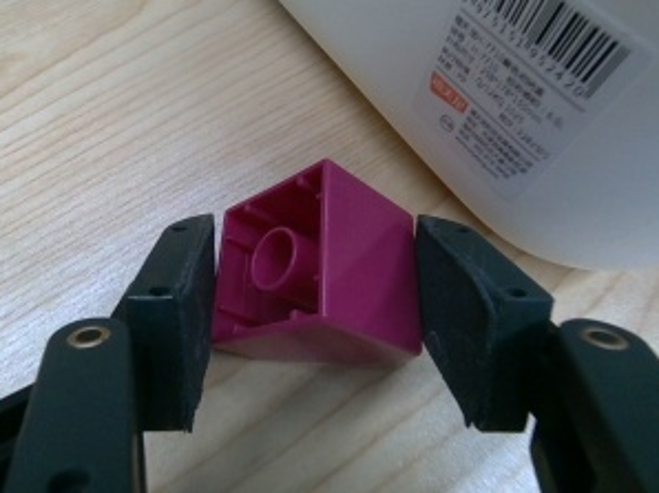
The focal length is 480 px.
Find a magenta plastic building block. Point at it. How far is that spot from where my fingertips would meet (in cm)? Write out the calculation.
Where the fingertips would meet: pixel (308, 260), depth ≈ 11.4 cm
Magenta plastic building block: pixel (350, 268), depth ≈ 7.9 cm
Ahead = object depth - fingertip depth = 7.9 - 11.4 = -3.5 cm
Right of the fingertips ≈ 0.4 cm
Down from the fingertips ≈ -0.1 cm
Distance = sqrt(ahead^2 + right^2 + down^2) = sqrt((-3.5)^2 + 0.4^2 + (-0.1)^2) = 3.5 cm
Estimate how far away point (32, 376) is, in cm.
10.3
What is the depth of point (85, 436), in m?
0.05
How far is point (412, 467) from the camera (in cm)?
9.8
